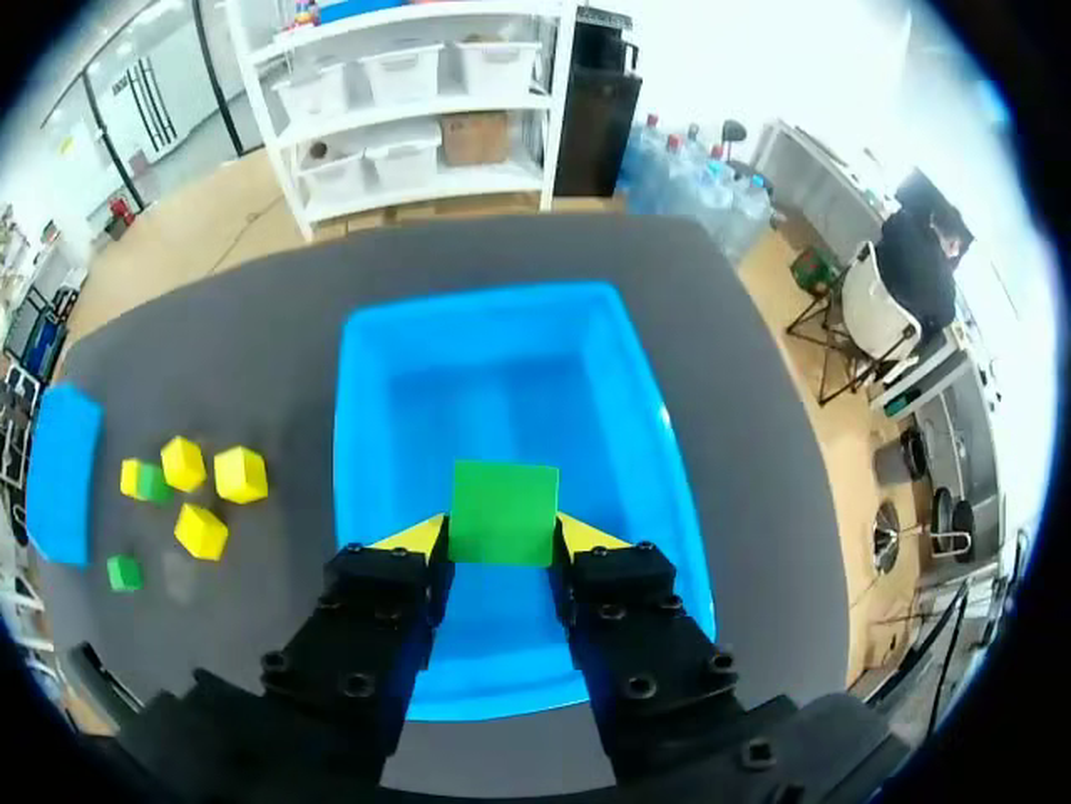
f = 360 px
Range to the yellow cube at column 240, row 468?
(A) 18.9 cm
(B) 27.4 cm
(A)
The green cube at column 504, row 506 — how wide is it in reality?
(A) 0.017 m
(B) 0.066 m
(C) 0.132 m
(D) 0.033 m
(D)
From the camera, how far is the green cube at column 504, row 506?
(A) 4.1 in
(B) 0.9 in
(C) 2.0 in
(A)
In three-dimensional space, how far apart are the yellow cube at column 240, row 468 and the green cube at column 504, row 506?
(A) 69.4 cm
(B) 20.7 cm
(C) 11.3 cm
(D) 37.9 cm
(B)
